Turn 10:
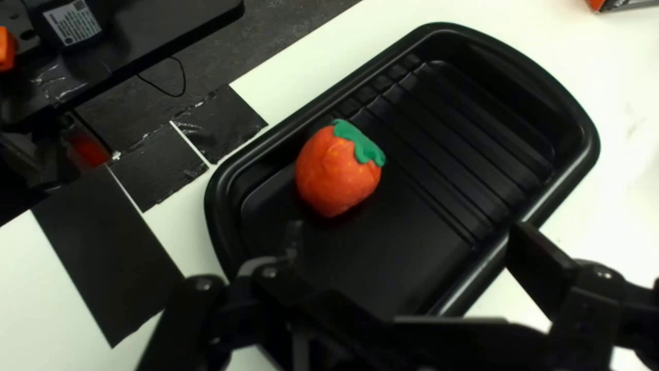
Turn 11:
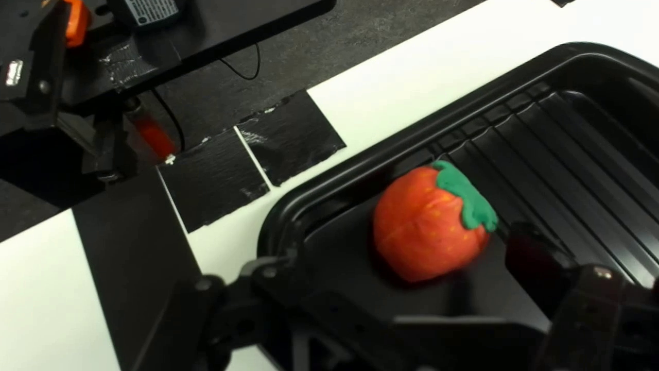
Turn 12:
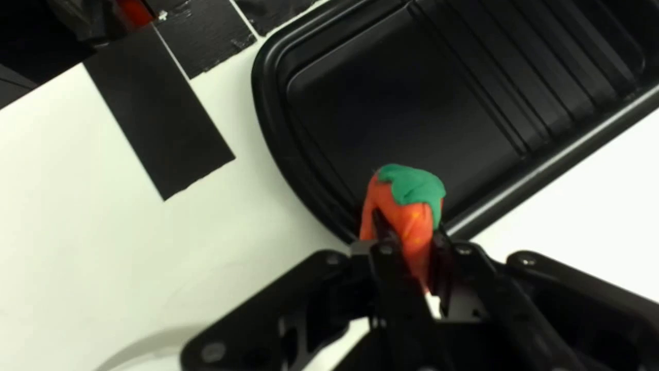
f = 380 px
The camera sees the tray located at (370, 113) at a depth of 9.1 inches.
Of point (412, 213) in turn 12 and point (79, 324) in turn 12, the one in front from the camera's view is point (412, 213) in turn 12.
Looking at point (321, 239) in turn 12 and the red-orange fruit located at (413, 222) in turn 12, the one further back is point (321, 239) in turn 12.
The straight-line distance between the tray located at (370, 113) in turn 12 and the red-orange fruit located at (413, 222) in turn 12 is 4.1 inches.
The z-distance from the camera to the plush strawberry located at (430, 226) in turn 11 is 6.3 inches.
